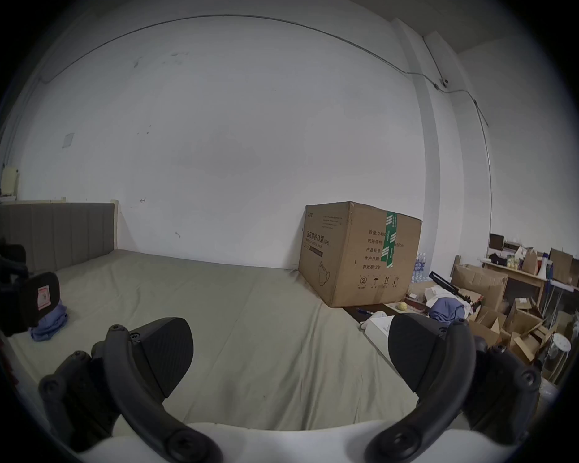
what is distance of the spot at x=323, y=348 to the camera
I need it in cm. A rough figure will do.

About 46 centimeters

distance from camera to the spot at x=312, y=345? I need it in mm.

About 472 millimeters

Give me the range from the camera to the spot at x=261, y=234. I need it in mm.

About 1269 millimeters

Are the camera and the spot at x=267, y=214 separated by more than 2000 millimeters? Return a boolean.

False

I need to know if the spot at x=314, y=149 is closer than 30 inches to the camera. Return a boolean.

False

